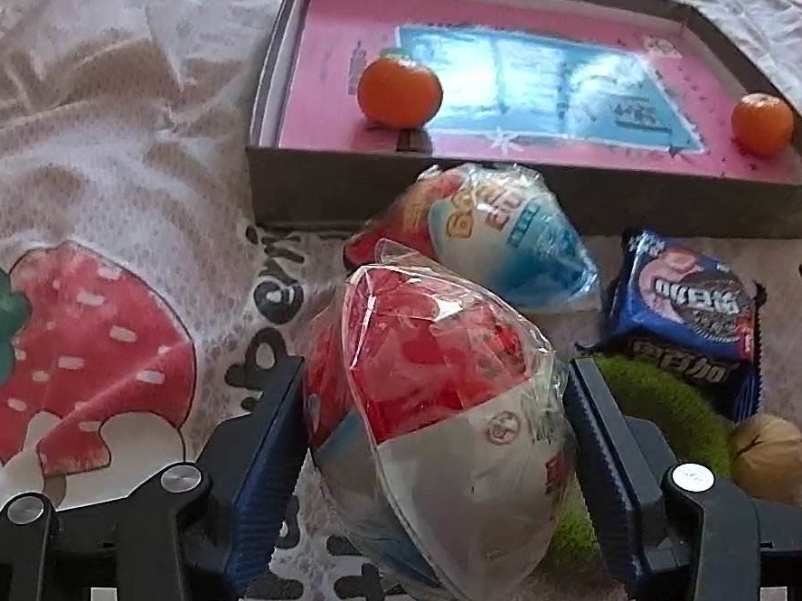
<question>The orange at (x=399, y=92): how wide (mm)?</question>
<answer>About 38 mm.</answer>
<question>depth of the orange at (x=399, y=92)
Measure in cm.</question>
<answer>About 23.9 cm.</answer>
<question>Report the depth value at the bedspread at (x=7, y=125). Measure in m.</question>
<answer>About 0.217 m.</answer>
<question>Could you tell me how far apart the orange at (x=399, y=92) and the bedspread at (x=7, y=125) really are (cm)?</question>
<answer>About 20.3 cm.</answer>
